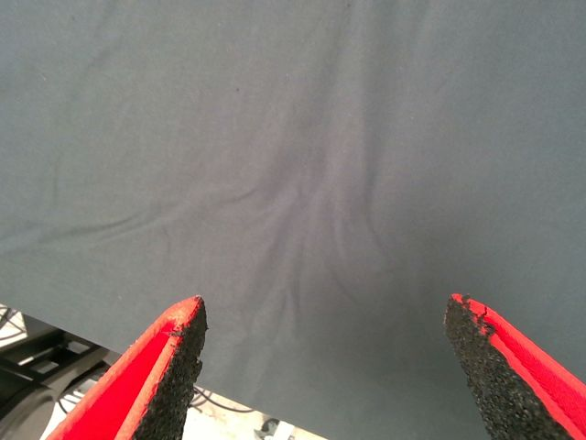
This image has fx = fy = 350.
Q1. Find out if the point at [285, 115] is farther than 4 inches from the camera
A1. yes

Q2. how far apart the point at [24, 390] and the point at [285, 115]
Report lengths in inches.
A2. A string stretched from the point at [24, 390] to the point at [285, 115] would measure 21.5 inches.

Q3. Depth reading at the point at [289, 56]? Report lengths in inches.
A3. Measured from the camera, the point at [289, 56] is 7.6 inches away.

